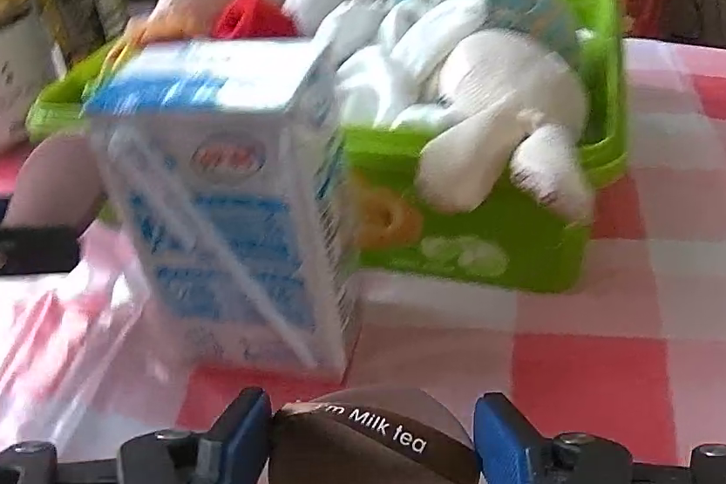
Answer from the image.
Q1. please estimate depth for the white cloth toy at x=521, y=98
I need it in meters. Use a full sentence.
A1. The camera sees the white cloth toy at x=521, y=98 at a depth of 0.189 m.

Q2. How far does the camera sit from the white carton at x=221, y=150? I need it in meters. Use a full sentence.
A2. In this image, the depth of the white carton at x=221, y=150 is roughly 0.162 m.

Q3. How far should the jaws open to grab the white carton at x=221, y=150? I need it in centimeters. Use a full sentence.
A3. From the image, the width of the white carton at x=221, y=150 is estimated at 6.7 cm.

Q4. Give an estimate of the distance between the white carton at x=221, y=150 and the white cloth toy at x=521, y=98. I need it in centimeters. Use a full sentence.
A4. The real-world distance between the white carton at x=221, y=150 and the white cloth toy at x=521, y=98 is approximately 9.0 cm.

